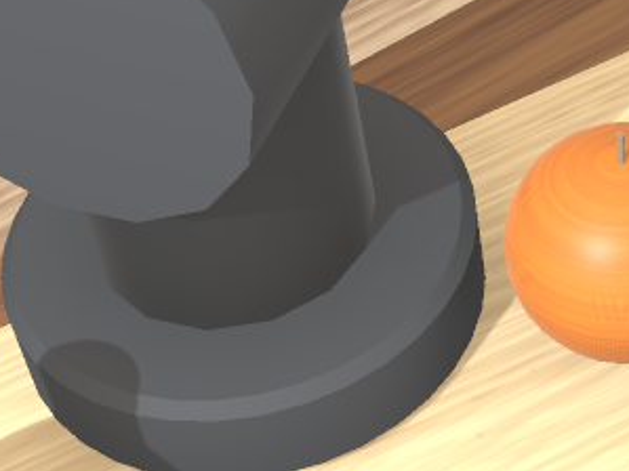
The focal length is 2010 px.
Seen from the camera, point [617, 215] lies at a depth of 53.8 cm.
Measured from the camera, point [558, 284] is 54.5 cm away.
Point [310, 19] lies at roughly 48.3 cm from the camera.
The distance between the lens and point [261, 429] is 55.2 cm.
The actual distance between point [558, 284] and point [617, 215] is close to 2.5 cm.
The vector from point [512, 80] to point [337, 215] has a length of 14.0 cm.
The estimated depth of point [512, 80] from the camera is 67.7 cm.
